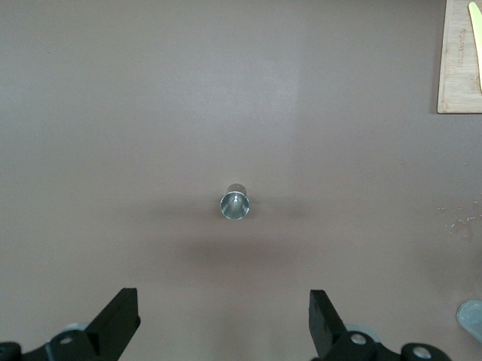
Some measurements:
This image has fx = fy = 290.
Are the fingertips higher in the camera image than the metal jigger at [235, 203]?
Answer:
No.
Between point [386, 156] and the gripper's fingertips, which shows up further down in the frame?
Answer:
The gripper's fingertips.
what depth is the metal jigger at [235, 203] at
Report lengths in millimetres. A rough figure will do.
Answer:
Around 499 mm.
